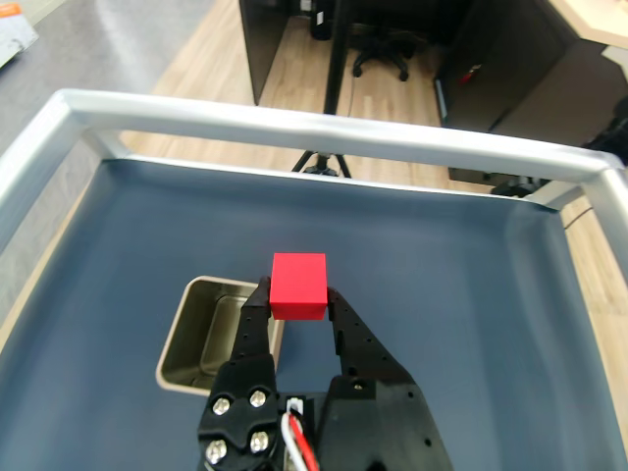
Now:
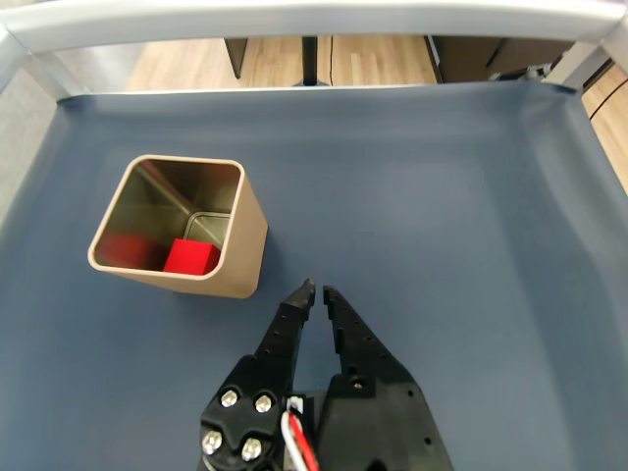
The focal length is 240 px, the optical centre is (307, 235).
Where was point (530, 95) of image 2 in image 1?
[516, 209]
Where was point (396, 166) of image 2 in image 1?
[395, 264]
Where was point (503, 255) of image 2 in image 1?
[476, 361]
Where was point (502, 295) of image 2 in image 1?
[472, 400]
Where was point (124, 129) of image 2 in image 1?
[162, 196]
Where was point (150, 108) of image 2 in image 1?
[187, 179]
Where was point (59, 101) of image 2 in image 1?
[104, 160]
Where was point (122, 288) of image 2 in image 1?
[148, 355]
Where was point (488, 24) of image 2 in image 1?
[483, 160]
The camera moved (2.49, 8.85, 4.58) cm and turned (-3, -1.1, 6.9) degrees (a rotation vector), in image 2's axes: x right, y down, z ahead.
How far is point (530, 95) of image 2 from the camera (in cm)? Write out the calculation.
Same point in image 1: (516, 209)
Lens distortion: small
Corrected for the turn = (516, 209) rotated by (3, 1.1, -6.9) degrees = (521, 170)
Disparity in y = 170 - 95 = 75 px
Pixels from centre = 170 - 235 = -65 px
Depth = (focal length · move down - pixels from centre · move ahead) / disparity = (240 · 8.85 - (-65) · 4.58) / 75 = (2124 - (-297.7)) / 75 = 2421.7 / 75 = 32.3 cm
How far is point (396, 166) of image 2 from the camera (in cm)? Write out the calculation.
Same point in image 1: (395, 264)
Lens distortion: small
Corrected for the turn = (395, 264) rotated by (3, 1.1, -6.9) degrees = (402, 240)
Disparity in y = 240 - 166 = 74 px
Pixels from centre = 240 - 235 = 5 px
Depth = (focal length · move down - pixels from centre · move ahead) / disparity = (240 · 8.85 - 5 · 4.58) / 74 = (2124 - 22.9) / 74 = 2101.1 / 74 = 28.4 cm
